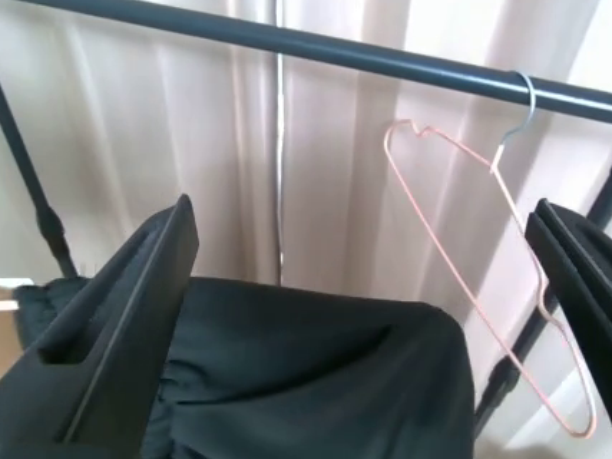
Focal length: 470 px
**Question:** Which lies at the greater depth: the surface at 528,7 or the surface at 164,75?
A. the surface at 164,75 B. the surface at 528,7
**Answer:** A. the surface at 164,75

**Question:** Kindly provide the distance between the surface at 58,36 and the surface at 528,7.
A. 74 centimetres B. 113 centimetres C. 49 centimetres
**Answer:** A. 74 centimetres

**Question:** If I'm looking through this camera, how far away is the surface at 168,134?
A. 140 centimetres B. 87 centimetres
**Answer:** B. 87 centimetres

